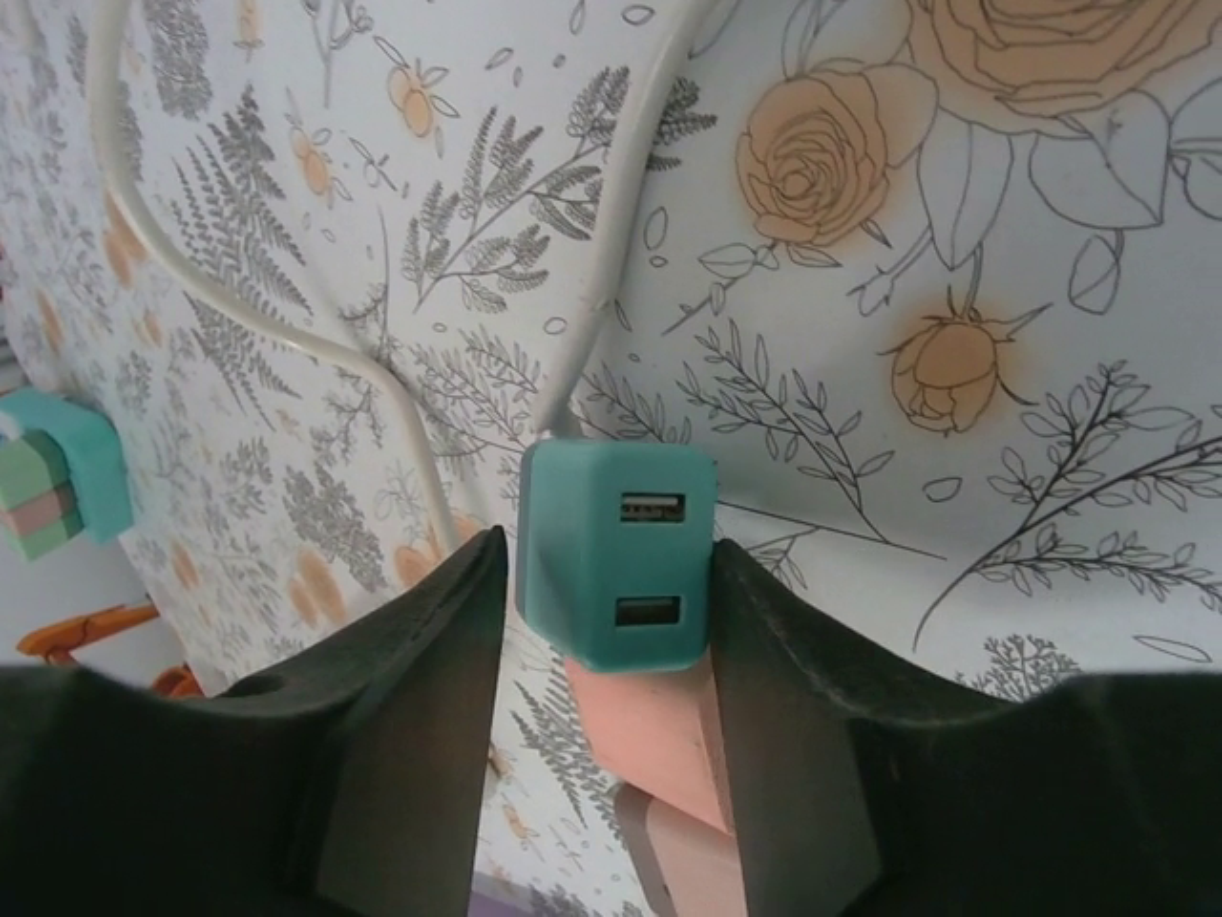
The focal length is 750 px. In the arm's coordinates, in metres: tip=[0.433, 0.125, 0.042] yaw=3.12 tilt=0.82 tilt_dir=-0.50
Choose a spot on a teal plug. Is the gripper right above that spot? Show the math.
Teal plug: pixel (615, 554)
Spot straight below the gripper: (606, 552)
Error right in the picture: about 0.014 m
Error up in the picture: about 0.012 m
Picture right, in the arm's axes = (cos(yaw), sin(yaw)) = (cos(3.12), sin(3.12)) = (-1.000, 0.022)
Picture up, in the arm's axes = (-sin(yaw), cos(yaw)) = (-0.022, -1.000)
Move = error right * picture right + error up * picture up = 0.014 * (-1.000, 0.022) + 0.012 * (-0.022, -1.000) = (-0.014, -0.012) m
Goal = tip + move = (0.433, 0.125) + (-0.014, -0.012) = (0.419, 0.113) m
Length of the move = sqrt((-0.014)^2 + (-0.012)^2) = 0.018 m
Lined up (within 0.02 m)? 0.018 < 0.02, so yes
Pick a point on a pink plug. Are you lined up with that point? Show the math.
Pink plug: pixel (650, 746)
Spot straight below the gripper: (606, 552)
Error right in the picture: about 0.013 m
Error up in the picture: about -0.048 m
Picture right, in the arm's axes = (cos(yaw), sin(yaw)) = (cos(3.12), sin(3.12)) = (-1.000, 0.022)
Picture up, in the arm's axes = (-sin(yaw), cos(yaw)) = (-0.022, -1.000)
Move = error right * picture right + error up * picture up = 0.013 * (-1.000, 0.022) + (-0.048) * (-0.022, -1.000) = (-0.012, 0.048) m
Goal = tip + move = (0.433, 0.125) + (-0.012, 0.048) = (0.421, 0.173) m
Length of the move = sqrt((-0.012)^2 + 0.048^2) = 0.049 m
Lined up (within 0.02 m)? 0.049 >= 0.02, so no
